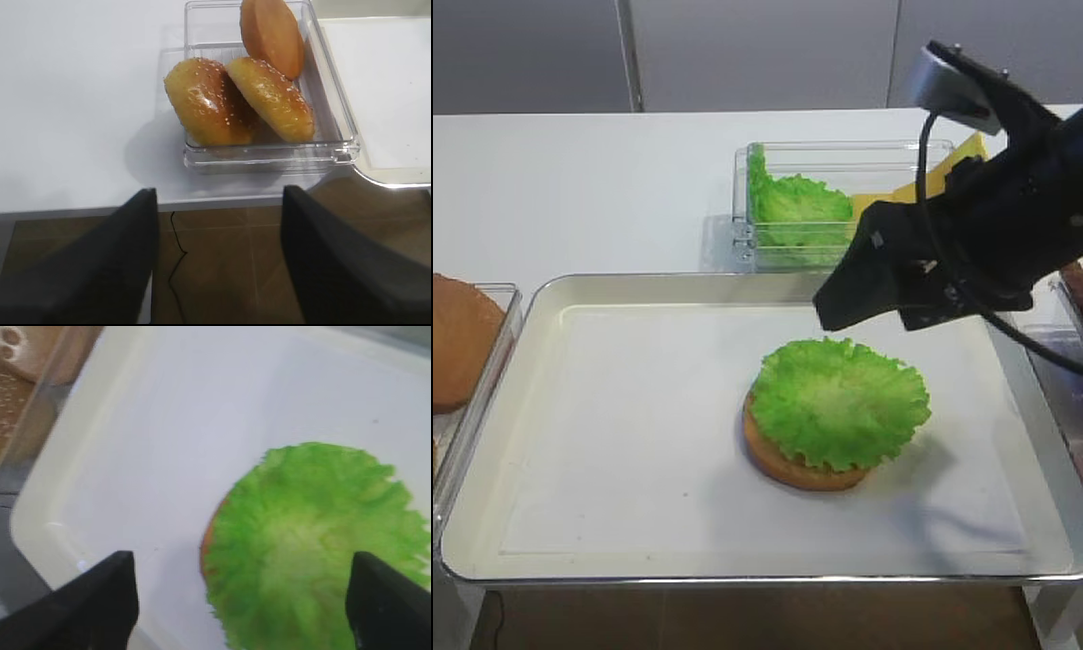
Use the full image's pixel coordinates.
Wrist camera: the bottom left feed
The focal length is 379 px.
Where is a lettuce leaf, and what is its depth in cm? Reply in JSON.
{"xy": [316, 557], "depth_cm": 18.9}
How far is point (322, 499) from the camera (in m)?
0.190
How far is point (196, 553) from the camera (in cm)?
24.7
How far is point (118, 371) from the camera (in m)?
0.307
